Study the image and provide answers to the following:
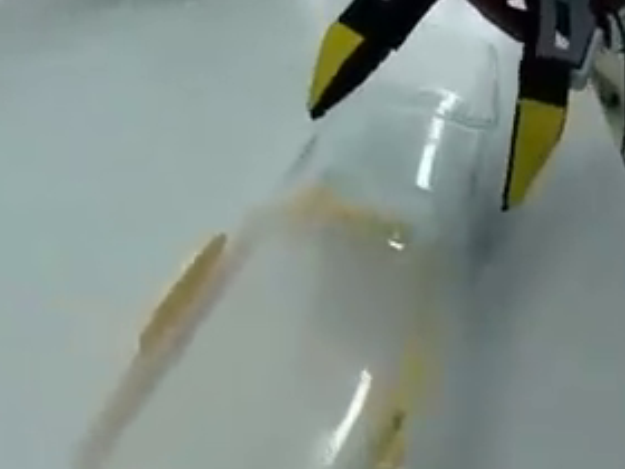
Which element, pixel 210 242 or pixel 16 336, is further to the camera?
pixel 210 242

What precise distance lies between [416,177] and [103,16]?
52.4cm

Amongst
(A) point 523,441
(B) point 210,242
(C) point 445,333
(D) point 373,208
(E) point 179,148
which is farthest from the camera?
(E) point 179,148

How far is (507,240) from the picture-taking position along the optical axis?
266mm

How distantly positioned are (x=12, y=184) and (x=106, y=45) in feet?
0.883

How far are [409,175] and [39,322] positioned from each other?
23.3 centimetres

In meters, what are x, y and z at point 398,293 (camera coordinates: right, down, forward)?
(0.042, 0.028, 0.226)

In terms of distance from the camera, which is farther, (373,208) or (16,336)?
(373,208)

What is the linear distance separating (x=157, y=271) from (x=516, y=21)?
23.6cm

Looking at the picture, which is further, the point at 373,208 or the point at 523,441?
the point at 373,208

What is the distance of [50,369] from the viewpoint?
18.1cm

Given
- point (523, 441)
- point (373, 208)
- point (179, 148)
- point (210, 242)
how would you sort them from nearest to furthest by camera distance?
1. point (523, 441)
2. point (210, 242)
3. point (373, 208)
4. point (179, 148)

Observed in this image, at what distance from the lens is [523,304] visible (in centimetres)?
22.9

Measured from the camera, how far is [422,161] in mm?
316

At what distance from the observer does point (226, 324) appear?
20.5cm

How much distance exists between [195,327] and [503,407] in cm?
14.2

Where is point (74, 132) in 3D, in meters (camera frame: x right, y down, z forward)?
(-0.178, -0.087, 0.329)

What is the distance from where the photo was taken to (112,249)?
9.34 inches

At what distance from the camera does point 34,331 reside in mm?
195

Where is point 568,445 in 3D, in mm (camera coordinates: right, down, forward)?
(117, 85, 172)

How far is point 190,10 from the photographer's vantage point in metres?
0.571

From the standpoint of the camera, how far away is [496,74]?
470 millimetres
